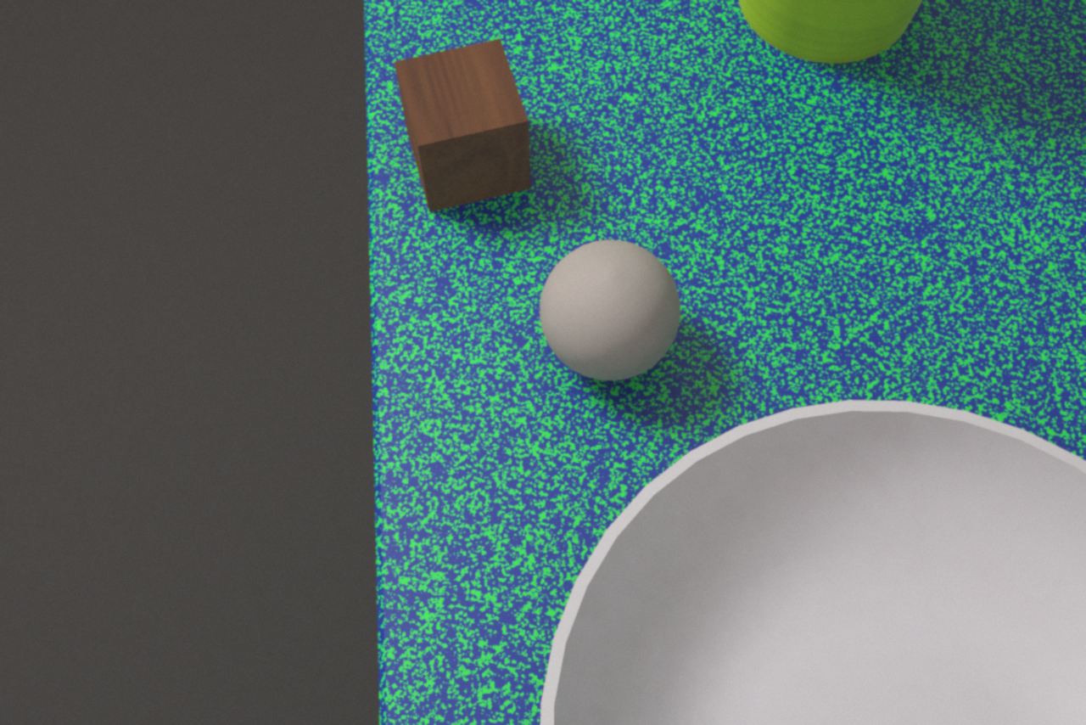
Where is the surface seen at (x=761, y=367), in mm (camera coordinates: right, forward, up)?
(65, 337, -1)

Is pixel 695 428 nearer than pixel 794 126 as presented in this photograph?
Yes

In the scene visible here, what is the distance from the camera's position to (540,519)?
1.036ft

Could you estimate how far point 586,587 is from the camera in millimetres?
267

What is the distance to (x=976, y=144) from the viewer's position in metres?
0.373

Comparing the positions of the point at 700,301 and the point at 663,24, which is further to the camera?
the point at 663,24

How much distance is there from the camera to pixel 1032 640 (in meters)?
0.291

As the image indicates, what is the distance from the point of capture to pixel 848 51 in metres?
0.384

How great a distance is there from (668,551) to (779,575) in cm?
3.4

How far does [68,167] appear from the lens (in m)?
1.206

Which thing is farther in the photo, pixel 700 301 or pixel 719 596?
pixel 700 301

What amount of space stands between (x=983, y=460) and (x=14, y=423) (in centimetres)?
98.9

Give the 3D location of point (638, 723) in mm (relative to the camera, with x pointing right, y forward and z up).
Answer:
(23, 278, -88)

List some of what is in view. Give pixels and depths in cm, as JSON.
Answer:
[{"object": "block", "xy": [465, 124], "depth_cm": 33.7}]

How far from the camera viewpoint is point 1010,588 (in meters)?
0.294

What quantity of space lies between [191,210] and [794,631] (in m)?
1.007

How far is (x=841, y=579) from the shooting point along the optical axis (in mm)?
302

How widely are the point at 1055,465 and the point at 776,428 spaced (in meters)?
0.069
